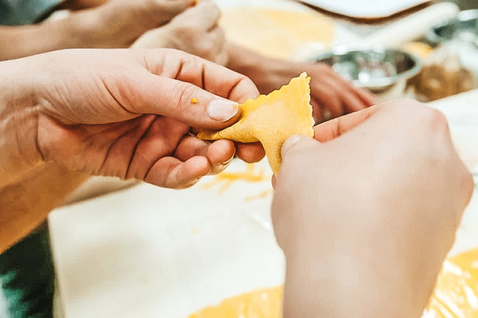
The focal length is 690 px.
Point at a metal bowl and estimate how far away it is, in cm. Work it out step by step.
Location: (372, 66)
Edges: (314, 59), (418, 71)
Size in the image = √((418 − 314)² + (71 − 59)²) = 105 px
True size ≈ 17.0 cm
Depth = focal length × true size / size in the image = 690 × 17.0 / 105 = 111.7 cm
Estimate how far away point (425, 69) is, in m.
1.050
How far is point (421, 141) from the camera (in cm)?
49.2
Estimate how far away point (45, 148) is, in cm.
68.9
